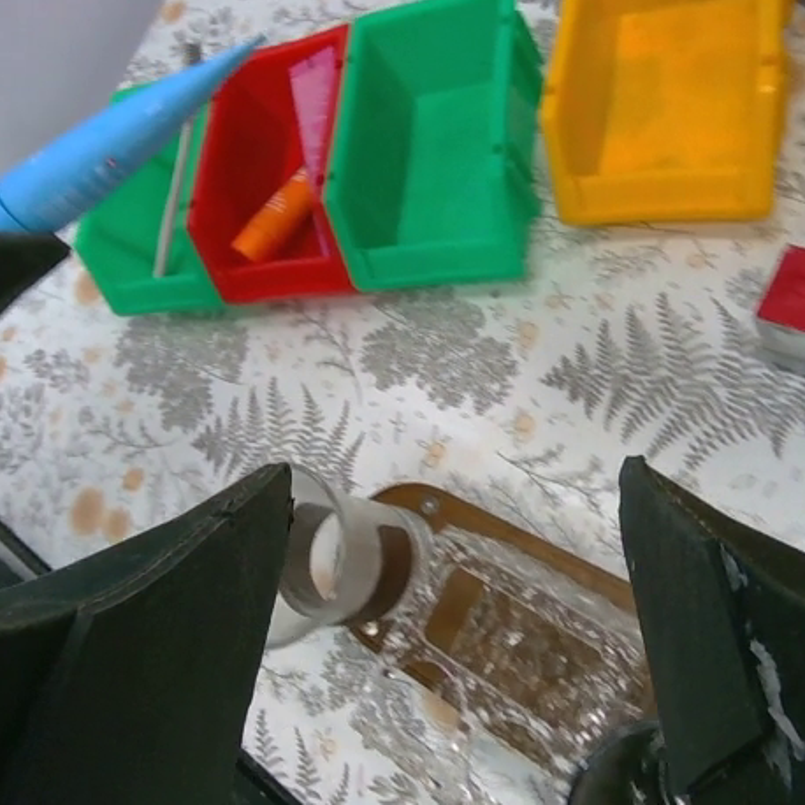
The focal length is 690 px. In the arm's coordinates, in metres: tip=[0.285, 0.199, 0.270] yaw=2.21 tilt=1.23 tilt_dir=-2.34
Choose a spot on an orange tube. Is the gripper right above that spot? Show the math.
Orange tube: pixel (275, 224)
Where the gripper would land: (661, 565)
Error right in the image ≈ -0.246 m
Error up in the image ≈ 0.247 m
Image right, in the arm's axes = (cos(yaw), sin(yaw)) = (cos(2.21), sin(2.21)) = (-0.597, 0.803)
Image up, in the arm's axes = (-sin(yaw), cos(yaw)) = (-0.803, -0.597)
Move = error right × image right + error up × image up = -0.246 × (-0.597, 0.803) + 0.247 × (-0.803, -0.597) = (-0.051, -0.345) m
Goal = tip + move = (0.285, 0.199) + (-0.051, -0.345) = (0.234, -0.146) m
Length of the move = √((-0.051)² + (-0.345)²) = 0.349 m
Lined up (within 0.02 m)? 0.349 ≥ 0.02, so no
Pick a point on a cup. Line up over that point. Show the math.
Cup: pixel (357, 551)
Where the gripper would land: (661, 565)
Error right in the image ≈ -0.113 m
Error up in the image ≈ 0.002 m
Image right, in the arm's axes = (cos(yaw), sin(yaw)) = (cos(2.21), sin(2.21)) = (-0.597, 0.803)
Image up, in the arm's axes = (-sin(yaw), cos(yaw)) = (-0.803, -0.597)
Move = error right × image right + error up × image up = -0.113 × (-0.597, 0.803) + 0.002 × (-0.803, -0.597) = (0.066, -0.092) m
Goal = tip + move = (0.285, 0.199) + (0.066, -0.092) = (0.351, 0.107) m
Length of the move = √(0.066² + (-0.092)²) = 0.113 m
Lined up before the move (within 0.02 m)? 0.113 ≥ 0.02, so no
